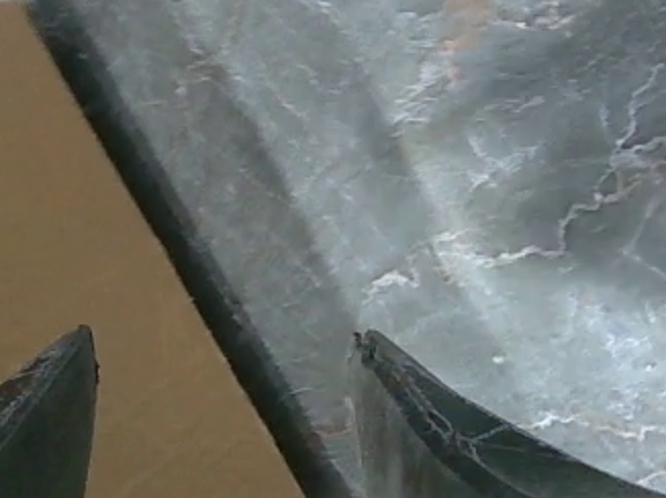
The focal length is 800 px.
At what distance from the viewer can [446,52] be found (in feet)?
0.48

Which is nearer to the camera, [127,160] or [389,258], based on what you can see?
[389,258]

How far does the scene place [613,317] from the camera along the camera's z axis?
0.15 meters

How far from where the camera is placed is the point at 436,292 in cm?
17.3

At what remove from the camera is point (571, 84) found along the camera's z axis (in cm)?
13.5

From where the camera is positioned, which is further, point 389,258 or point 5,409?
point 389,258

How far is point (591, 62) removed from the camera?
0.13m

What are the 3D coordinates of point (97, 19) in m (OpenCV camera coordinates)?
(-0.060, -0.059, 0.199)

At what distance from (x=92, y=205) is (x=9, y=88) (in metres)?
0.04

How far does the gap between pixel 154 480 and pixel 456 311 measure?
0.09m

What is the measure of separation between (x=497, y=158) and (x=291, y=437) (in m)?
0.12

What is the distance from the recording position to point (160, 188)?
21.5 centimetres

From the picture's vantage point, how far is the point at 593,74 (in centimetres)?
13.2

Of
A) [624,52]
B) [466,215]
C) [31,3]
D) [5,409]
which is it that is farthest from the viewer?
[31,3]

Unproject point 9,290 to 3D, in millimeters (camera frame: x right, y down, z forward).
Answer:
(-77, 10, 182)

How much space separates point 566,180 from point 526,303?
28mm

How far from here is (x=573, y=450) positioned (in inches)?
6.67

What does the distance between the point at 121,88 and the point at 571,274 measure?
0.401 feet

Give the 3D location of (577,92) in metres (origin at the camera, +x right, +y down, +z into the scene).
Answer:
(0.039, -0.025, 0.135)

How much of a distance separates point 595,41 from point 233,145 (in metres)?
0.09

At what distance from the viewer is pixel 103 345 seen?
0.636 feet

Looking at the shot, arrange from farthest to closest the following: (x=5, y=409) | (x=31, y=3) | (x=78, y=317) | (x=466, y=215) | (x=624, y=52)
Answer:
(x=31, y=3), (x=78, y=317), (x=466, y=215), (x=624, y=52), (x=5, y=409)

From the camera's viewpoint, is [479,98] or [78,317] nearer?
[479,98]
